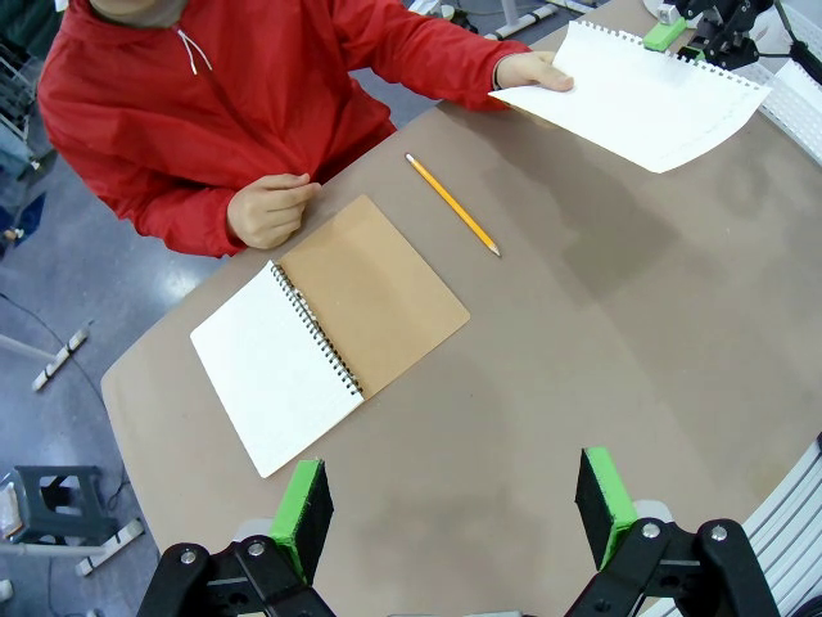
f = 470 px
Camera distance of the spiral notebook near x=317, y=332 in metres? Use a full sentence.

Relative to the camera, the spiral notebook near x=317, y=332 sits at a depth of 0.490 metres.

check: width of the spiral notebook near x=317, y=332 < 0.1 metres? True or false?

False.

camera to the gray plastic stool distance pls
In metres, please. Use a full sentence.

Measured from the camera, the gray plastic stool is 1.230 metres away.

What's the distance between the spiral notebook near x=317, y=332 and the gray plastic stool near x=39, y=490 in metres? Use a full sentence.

In the real scene, the spiral notebook near x=317, y=332 and the gray plastic stool near x=39, y=490 are separated by 1.599 metres, point to point.

